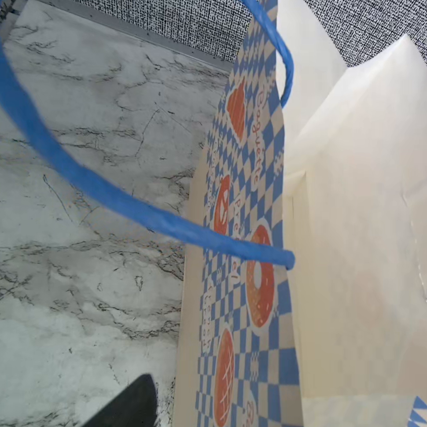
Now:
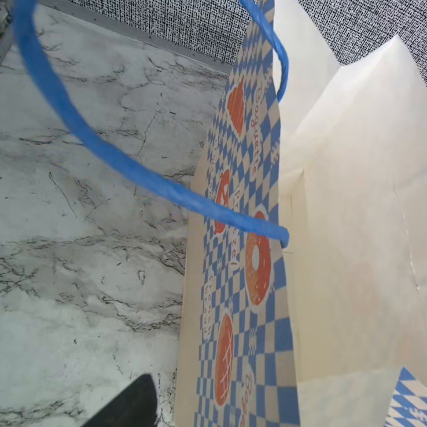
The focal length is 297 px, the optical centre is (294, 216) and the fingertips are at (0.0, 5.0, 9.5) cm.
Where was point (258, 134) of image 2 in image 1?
[260, 141]
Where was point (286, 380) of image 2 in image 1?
[291, 417]
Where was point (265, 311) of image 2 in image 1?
[268, 335]
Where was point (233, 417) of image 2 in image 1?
out of view
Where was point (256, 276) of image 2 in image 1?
[258, 295]
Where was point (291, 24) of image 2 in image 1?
[295, 23]
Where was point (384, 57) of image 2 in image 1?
[392, 58]
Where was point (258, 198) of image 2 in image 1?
[260, 210]
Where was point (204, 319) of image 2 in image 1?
[203, 330]
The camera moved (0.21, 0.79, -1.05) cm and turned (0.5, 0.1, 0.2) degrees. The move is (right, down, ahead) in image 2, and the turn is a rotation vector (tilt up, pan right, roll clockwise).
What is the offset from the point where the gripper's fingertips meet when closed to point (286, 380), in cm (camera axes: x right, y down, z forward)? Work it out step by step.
In image 1: (291, 417)
Lens distortion: small
With the camera's turn undone = (291, 417) rotated by (-0.5, -0.1, -0.2) degrees = (291, 421)
Disparity in y = 421 − 380 = 41 px
Pixels from centre = 421 − 216 = 205 px
Depth = (focal length × move down − pixels from centre × move ahead) / disparity = (297 × 0.79 − 205 × (-1.05)) / 41 = (234.63 − (-215.25)) / 41 = 449.88 / 41 = 11.0 cm
Right of the camera ≈ -0.3 cm
Down from the camera ≈ 5.7 cm
Offset = (right, down, depth) − fingertips = (-0.3, 5.7, 11.0) − (0.0, 5.0, 9.5) = (-0.3, 0.7, 1.5) cm
Between the fingers? maybe
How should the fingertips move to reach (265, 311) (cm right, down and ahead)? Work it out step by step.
In image 1: (268, 335)
Lens distortion: small
With the camera's turn undone = (268, 335) rotated by (-0.5, -0.1, -0.2) degrees = (268, 338)
Disparity in y = 338 − 311 = 27 px
Pixels from centre = 338 − 216 = 122 px
Depth = (focal length × move down − pixels from centre × move ahead) / disparity = (297 × 0.79 − 122 × (-1.05)) / 27 = (234.63 − (-128.1)) / 27 = 362.73 / 27 = 13.4 cm
Right of the camera ≈ -1.3 cm
Down from the camera ≈ 4.0 cm
Offset = (right, down, depth) − fingertips = (-1.3, 4.0, 13.4) − (0.0, 5.0, 9.5) = (-1.3, -1.0, 3.9) cm
Between the fingers? no
